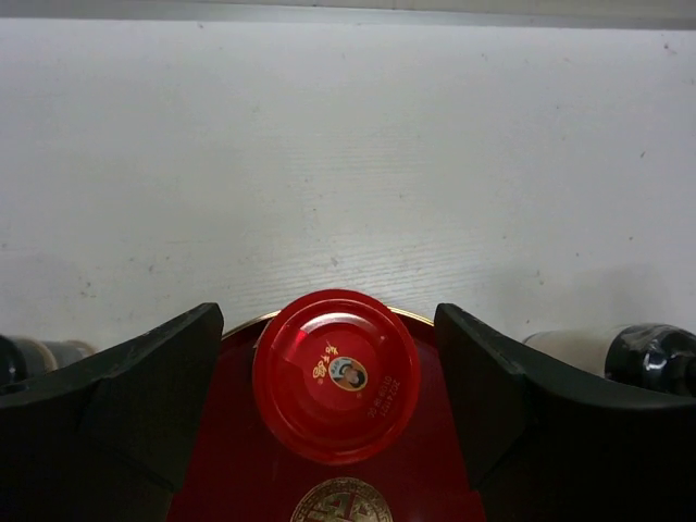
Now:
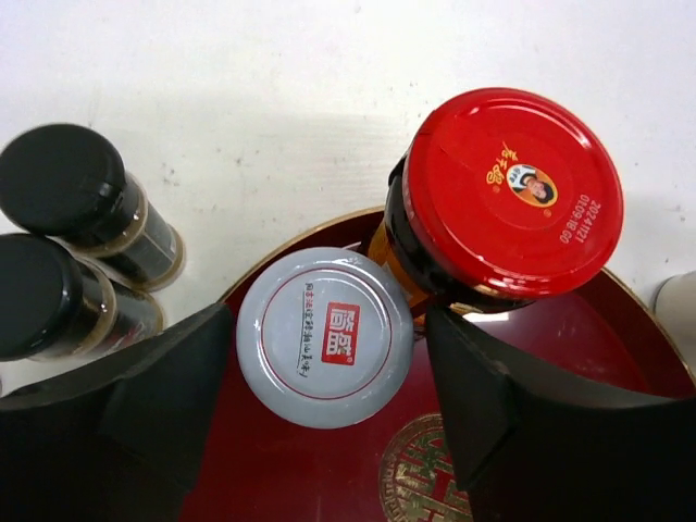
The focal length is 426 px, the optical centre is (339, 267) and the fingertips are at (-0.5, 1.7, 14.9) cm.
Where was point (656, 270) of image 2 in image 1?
[519, 330]
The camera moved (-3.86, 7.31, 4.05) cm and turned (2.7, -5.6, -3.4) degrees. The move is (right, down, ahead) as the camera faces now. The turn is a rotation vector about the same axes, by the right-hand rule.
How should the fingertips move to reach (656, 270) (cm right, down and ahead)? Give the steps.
Match in image 1: (519, 330)
Lens distortion: small
Corrected for the turn = (519, 330) rotated by (-2.7, 5.6, 3.4) degrees = (567, 367)
Parallax in y = 367 - 270 = 97 px
Pixels from centre = 367 - 267 = 100 px
Depth = (focal length · move down - pixels from centre · move ahead) / parallax = (426 · 7.31 - 100 · 4.05) / 97 = (3114.06 - 405) / 97 = 2709.06 / 97 = 27.9 cm
Right of the camera ≈ 21.1 cm
Down from the camera ≈ 0.2 cm
From the fingertips = (right, down, depth) - fingertips = (21.1, 0.2, 27.9) - (-0.5, 1.7, 14.9) = (21.6, -1.5, 13.0) cm
Between the fingers? no
